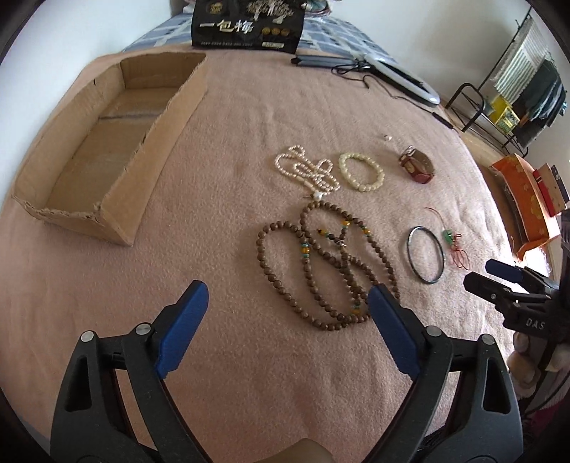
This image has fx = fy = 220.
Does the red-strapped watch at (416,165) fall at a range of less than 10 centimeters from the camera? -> no
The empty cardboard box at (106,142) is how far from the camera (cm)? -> 19.2
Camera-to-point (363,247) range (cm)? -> 20.5
